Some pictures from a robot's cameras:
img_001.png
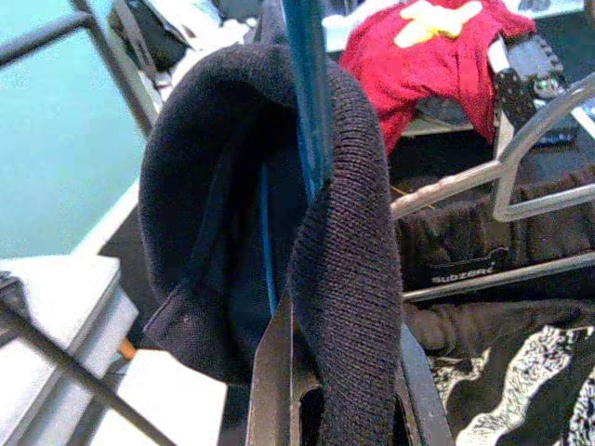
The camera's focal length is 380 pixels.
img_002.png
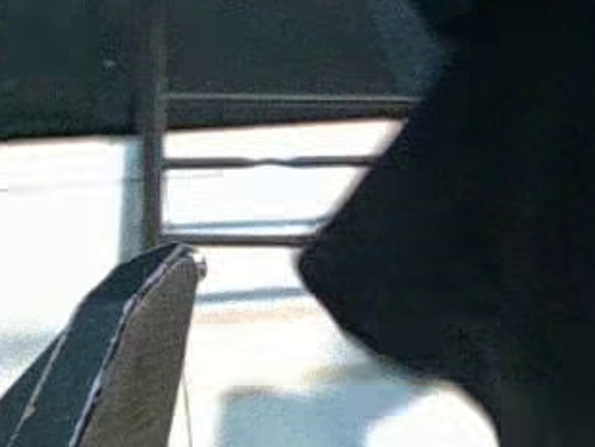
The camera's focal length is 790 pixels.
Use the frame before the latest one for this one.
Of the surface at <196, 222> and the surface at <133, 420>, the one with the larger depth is the surface at <133, 420>.
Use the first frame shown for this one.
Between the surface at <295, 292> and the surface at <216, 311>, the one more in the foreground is the surface at <295, 292>.
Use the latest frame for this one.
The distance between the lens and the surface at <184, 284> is 10 cm.
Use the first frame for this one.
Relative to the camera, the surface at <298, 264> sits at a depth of 6 cm.
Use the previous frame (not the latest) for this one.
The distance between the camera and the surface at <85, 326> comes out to 82 cm.
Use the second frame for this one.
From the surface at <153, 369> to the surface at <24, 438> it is 2 cm.
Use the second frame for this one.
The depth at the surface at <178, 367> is 10 cm.
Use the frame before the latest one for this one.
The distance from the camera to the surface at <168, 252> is 12 cm.
